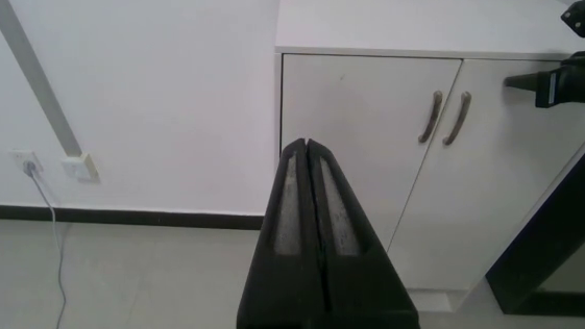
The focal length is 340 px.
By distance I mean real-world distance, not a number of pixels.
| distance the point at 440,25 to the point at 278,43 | 29.9 cm. |
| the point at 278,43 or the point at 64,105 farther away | The point at 64,105. |
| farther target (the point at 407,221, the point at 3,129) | The point at 3,129. |
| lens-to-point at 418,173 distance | 70.6 cm. |
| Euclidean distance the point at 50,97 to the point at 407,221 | 100.6 cm. |
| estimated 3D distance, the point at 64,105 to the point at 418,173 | 96.5 cm. |
